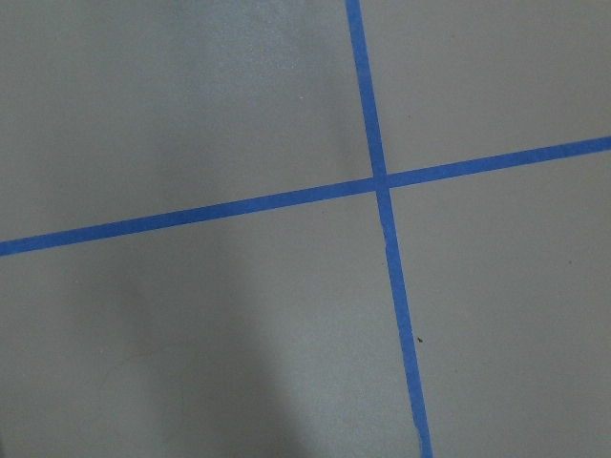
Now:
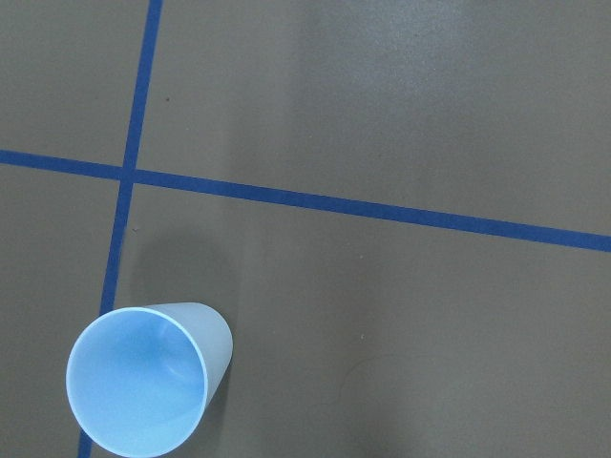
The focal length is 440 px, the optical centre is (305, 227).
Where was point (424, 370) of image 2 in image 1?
[165, 360]
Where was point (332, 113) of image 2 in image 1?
[1, 161]
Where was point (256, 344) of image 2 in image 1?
[11, 392]
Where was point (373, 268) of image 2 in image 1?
[89, 288]
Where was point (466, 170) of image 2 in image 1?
[137, 175]
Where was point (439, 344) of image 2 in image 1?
[169, 333]
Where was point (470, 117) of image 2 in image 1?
[124, 128]
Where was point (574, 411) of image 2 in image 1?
[298, 348]
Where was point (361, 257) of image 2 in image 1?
[75, 282]
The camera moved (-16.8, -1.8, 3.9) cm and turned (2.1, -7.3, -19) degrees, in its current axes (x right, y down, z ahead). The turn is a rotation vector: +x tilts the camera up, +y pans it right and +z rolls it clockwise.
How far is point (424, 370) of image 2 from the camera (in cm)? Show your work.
Match in image 1: (165, 360)
Lens distortion: small
With the camera's turn undone = (165, 360) rotated by (-2.1, 7.3, 19) degrees = (186, 330)
Parallax in x = 186 - 424 = -238 px
Pixels from centre = 186 - 305 = -119 px
Depth = (focal length * move right - pixels from centre * move ahead) / parallax = (440 * (-16.8) - (-119) * 3.9) / (-238) = (-7392 - (-464.1)) / (-238) = -6927.9 / (-238) = 29.1 cm
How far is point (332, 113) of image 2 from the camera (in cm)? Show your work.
Match in image 1: (1, 161)
Lens distortion: small
With the camera's turn undone = (1, 161) rotated by (-2.1, 7.3, 19) degrees = (110, 102)
Parallax in x = 110 - 332 = -222 px
Pixels from centre = 110 - 305 = -195 px
Depth = (focal length * move right - pixels from centre * move ahead) / parallax = (440 * (-16.8) - (-195) * 3.9) / (-222) = (-7392 - (-760.5)) / (-222) = -6631.5 / (-222) = 29.9 cm
